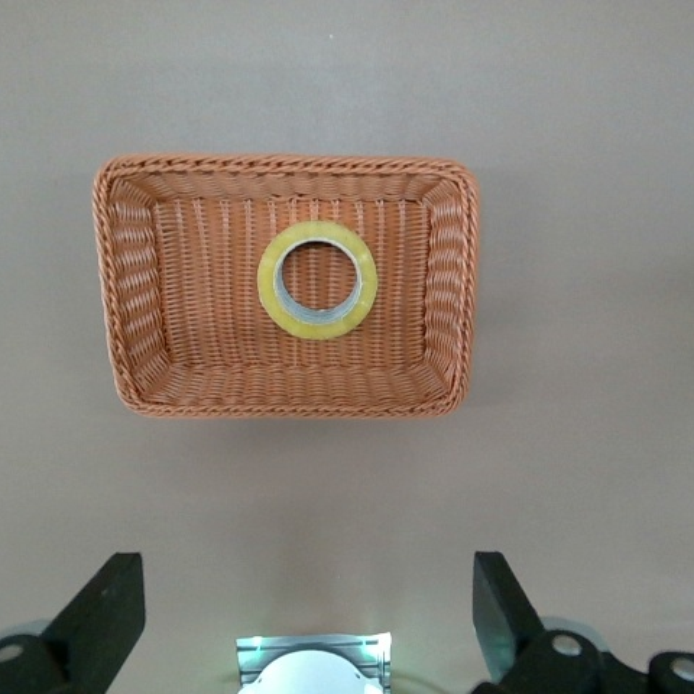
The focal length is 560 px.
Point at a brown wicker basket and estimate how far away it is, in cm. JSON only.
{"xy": [140, 289], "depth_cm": 54.7}
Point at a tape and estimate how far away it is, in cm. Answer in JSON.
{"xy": [369, 282], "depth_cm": 52.8}
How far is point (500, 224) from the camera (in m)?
0.569
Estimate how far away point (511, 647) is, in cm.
11.5
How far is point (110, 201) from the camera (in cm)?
49.8
